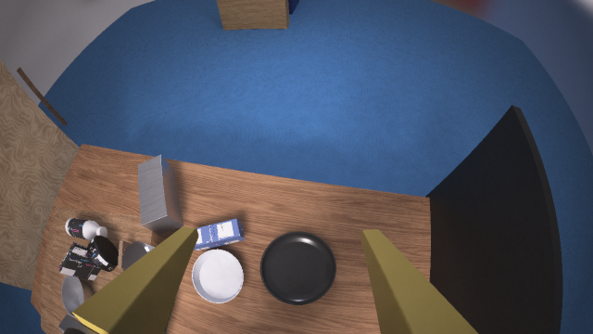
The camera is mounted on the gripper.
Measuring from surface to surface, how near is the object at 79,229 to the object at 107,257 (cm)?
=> Around 1 centimeter.
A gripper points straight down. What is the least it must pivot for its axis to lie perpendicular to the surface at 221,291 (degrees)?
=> Around 0 degrees.
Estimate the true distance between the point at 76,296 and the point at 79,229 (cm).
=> Around 19 centimeters.
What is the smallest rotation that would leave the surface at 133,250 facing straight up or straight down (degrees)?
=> Around 0 degrees.
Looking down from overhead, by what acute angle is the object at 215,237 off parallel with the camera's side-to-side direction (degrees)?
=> Around 16 degrees.
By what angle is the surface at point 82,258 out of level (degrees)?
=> Around 90 degrees.
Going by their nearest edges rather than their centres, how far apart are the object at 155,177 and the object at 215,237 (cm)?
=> Around 4 centimeters.
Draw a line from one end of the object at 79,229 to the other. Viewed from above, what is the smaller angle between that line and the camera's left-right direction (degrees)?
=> Around 2 degrees.
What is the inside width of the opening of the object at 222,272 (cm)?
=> Around 10 centimeters.
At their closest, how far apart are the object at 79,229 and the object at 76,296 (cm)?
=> Around 10 centimeters.
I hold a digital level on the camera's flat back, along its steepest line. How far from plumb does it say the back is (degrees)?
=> Around 61 degrees.
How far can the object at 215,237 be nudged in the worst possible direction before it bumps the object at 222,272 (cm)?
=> Around 1 centimeter.
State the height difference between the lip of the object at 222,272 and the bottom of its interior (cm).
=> Around 2 centimeters.
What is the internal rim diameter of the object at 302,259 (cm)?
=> Around 13 centimeters.
